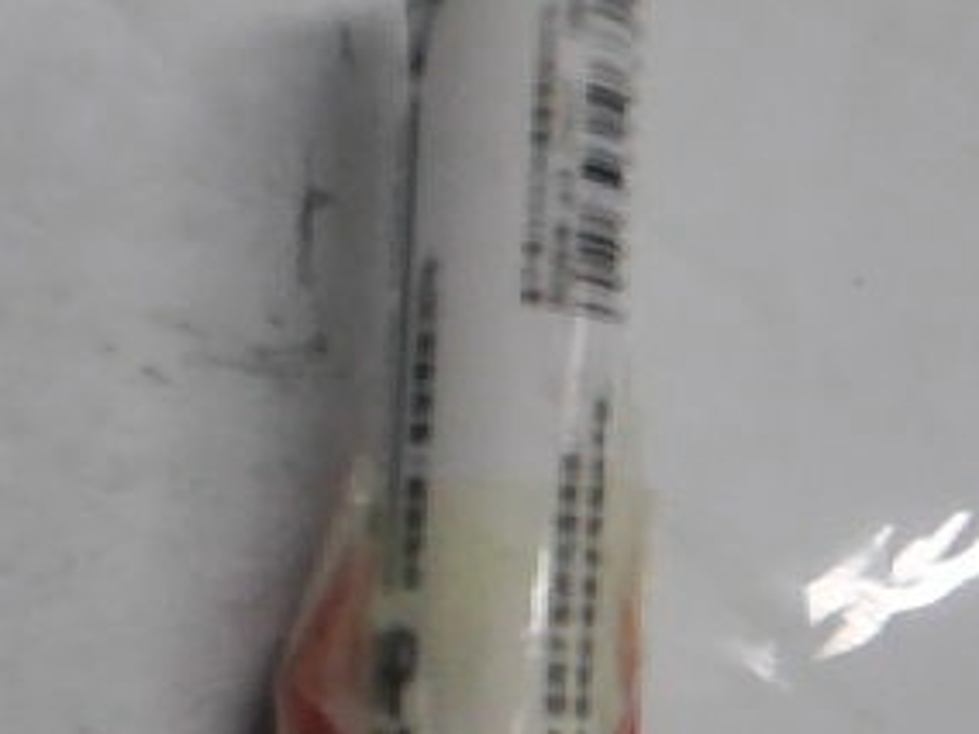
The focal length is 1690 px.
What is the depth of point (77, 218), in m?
0.12
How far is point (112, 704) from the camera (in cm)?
12.5
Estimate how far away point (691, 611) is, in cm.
14.6
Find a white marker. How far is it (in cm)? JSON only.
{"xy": [460, 666], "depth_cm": 9.5}
